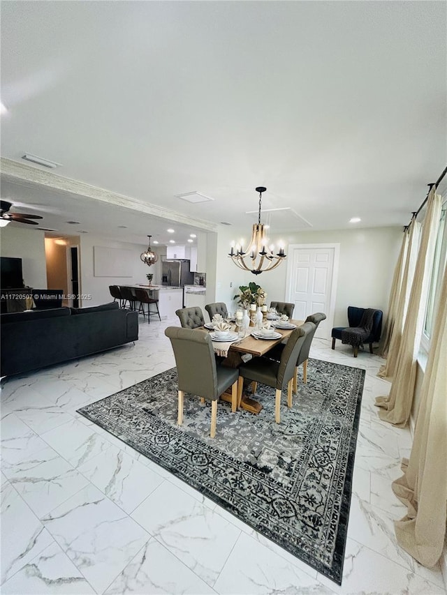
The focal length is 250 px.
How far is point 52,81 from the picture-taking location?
4.34ft

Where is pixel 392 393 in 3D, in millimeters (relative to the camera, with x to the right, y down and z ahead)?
(1950, 1114, 2834)

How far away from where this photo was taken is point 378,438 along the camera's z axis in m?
2.36

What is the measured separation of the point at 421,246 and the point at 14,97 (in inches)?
140

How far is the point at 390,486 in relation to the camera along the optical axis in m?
1.83

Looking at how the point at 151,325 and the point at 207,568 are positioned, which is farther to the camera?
the point at 151,325

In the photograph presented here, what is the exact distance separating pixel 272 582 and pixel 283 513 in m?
0.38

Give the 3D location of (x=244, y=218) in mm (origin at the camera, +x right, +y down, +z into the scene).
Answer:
(386, -1478, 4590)

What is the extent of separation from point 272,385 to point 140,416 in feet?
4.61

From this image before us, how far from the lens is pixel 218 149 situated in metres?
2.01

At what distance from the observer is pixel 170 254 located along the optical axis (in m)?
9.57

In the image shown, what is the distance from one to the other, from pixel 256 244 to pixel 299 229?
295 cm

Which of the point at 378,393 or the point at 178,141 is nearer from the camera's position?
the point at 178,141

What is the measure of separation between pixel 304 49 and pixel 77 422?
3.25m

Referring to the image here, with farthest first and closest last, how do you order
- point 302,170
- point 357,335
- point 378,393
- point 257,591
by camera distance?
point 357,335
point 378,393
point 302,170
point 257,591

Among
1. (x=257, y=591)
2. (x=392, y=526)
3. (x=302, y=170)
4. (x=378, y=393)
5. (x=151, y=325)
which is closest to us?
(x=257, y=591)

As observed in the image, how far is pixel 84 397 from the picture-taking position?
9.45ft

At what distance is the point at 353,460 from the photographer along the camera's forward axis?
2.07 m

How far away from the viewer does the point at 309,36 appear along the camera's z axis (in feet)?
3.31

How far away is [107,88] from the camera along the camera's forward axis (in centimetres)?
136

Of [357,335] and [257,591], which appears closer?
[257,591]

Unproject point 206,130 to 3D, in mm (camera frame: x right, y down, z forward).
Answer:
(-122, -1189, 1746)

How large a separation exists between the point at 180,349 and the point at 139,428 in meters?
0.90
